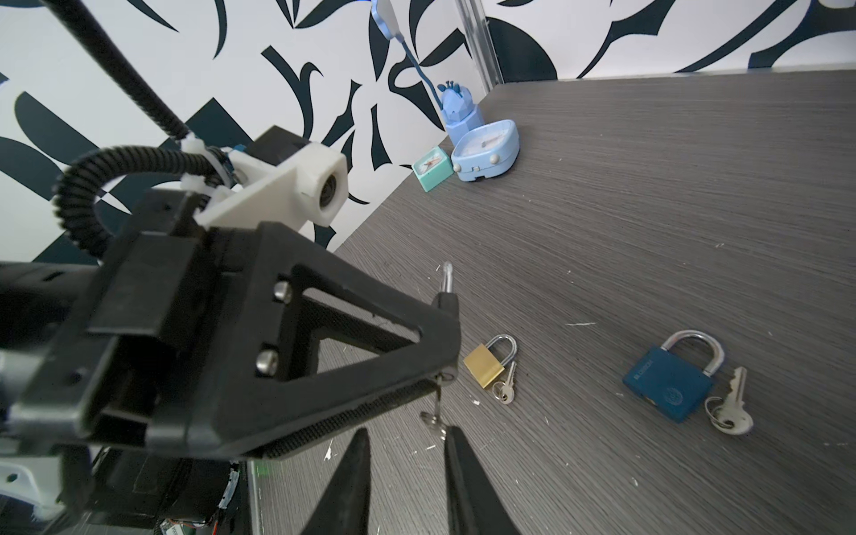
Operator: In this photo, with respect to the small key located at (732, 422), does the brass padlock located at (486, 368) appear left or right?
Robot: left
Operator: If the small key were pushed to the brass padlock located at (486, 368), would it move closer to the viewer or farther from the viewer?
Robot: farther
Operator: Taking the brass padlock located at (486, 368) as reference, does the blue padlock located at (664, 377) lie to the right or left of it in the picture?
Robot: right
